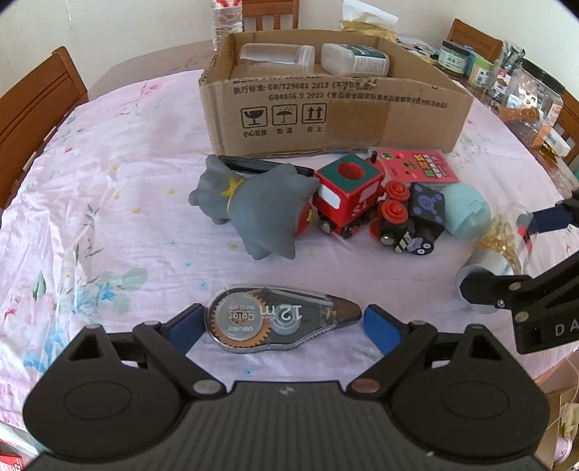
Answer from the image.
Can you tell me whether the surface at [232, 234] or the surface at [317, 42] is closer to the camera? Pretty sure it's the surface at [232, 234].
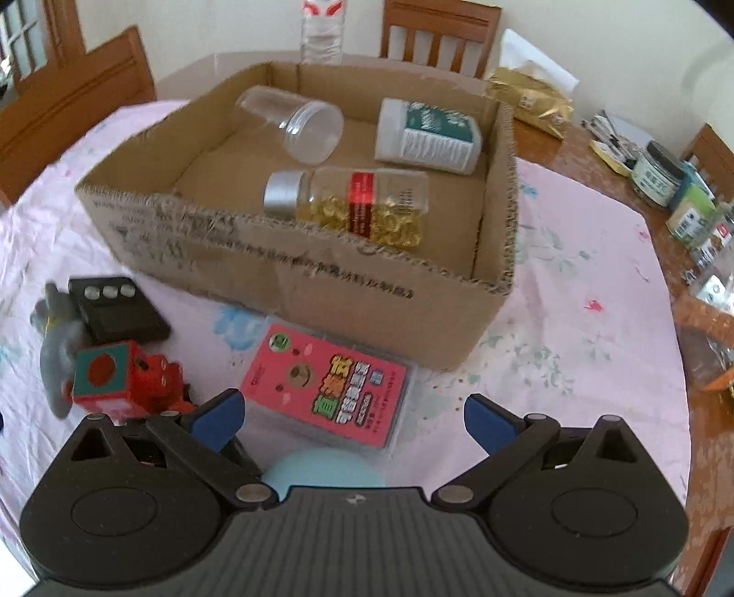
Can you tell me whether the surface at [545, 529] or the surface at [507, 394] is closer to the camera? Pretty sure it's the surface at [545, 529].
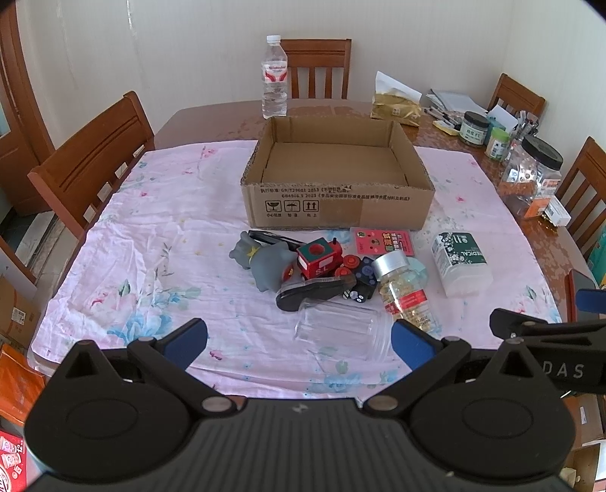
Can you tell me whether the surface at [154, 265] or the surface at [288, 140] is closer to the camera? Pretty sure it's the surface at [154, 265].
